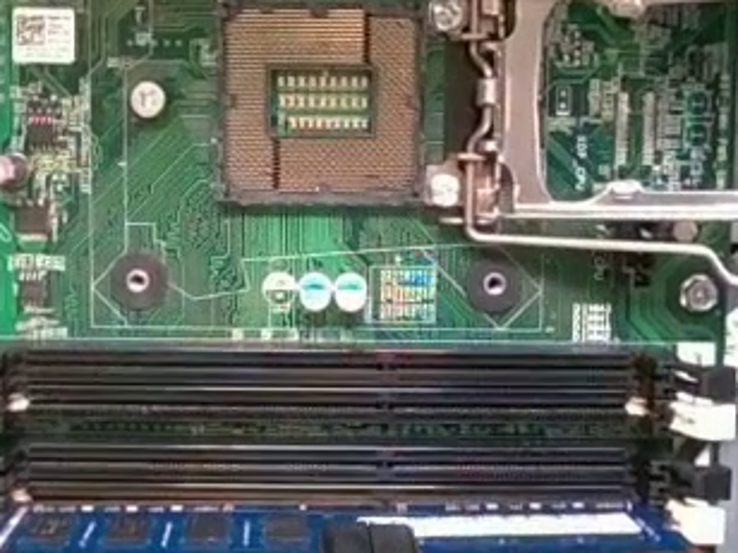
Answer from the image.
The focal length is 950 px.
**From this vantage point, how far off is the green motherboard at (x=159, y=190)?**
19.6 centimeters

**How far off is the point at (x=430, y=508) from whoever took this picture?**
19.6 centimeters

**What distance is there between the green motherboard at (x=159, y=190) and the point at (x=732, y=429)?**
12.5 centimeters

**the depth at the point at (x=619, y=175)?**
20.2 centimeters

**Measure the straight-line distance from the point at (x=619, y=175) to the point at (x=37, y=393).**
13.0 centimeters

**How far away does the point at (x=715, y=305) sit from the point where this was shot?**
20.6 centimeters

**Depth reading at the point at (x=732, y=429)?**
19.1 centimeters

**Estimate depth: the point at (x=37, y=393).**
19.4 centimeters

